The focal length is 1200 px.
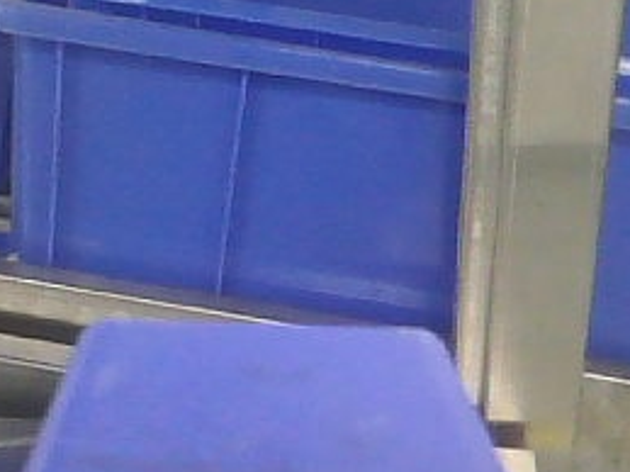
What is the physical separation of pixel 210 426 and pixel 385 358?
21 mm

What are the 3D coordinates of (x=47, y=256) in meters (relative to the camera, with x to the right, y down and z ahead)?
(-0.152, 0.012, 0.682)

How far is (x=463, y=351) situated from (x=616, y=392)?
104mm

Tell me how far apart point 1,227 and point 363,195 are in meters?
0.245

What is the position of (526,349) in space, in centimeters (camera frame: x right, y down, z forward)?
(10.4, 5.6, 59.7)

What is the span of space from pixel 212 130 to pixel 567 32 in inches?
7.83

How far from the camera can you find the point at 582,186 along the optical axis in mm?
568

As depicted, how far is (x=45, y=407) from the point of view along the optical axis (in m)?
0.650

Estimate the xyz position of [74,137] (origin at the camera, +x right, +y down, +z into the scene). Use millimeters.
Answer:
(-131, -54, 659)

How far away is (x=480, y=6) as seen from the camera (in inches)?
21.71

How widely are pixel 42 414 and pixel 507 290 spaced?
0.260 meters

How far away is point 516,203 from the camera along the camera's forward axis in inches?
22.62

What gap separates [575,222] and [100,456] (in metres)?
0.500

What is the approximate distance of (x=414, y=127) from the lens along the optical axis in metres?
0.640

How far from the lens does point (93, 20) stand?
2.058 feet

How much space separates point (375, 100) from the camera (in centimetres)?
63.6

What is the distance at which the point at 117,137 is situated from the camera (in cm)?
65.8

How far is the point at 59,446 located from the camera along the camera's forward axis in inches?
3.76
